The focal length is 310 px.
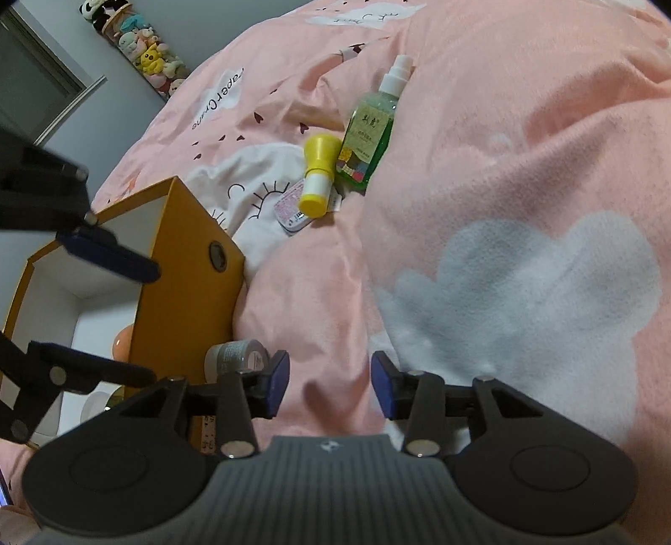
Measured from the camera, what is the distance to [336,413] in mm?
174

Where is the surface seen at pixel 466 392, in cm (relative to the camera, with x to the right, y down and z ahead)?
(3.9, 3.6, 8.5)

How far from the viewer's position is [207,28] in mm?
1456

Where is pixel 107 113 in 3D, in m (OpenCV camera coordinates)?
(-1.351, -0.963, 1.350)

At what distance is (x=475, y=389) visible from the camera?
0.082 m

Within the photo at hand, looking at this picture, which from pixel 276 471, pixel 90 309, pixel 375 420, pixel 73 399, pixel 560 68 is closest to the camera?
pixel 276 471

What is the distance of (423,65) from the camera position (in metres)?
0.169

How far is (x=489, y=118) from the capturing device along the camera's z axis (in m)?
0.097

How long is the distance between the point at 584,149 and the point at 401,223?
0.080 meters

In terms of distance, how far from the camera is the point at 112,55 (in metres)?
1.314

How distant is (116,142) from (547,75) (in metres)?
2.047

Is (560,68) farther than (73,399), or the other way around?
(73,399)

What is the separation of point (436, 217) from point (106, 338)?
1.228ft

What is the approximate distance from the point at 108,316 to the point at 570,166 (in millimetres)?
436

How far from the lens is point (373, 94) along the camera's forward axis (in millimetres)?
221

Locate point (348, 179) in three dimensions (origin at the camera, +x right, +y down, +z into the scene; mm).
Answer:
(11, -75, 247)

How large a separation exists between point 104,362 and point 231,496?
0.091m

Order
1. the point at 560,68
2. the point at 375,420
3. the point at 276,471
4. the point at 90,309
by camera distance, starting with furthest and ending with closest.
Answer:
the point at 90,309 > the point at 375,420 > the point at 560,68 > the point at 276,471

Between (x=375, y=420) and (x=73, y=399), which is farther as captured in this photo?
(x=73, y=399)

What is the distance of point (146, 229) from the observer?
0.250 metres

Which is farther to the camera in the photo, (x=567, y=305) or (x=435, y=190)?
(x=435, y=190)

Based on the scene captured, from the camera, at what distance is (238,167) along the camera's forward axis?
310 mm

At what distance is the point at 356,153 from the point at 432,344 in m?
0.172
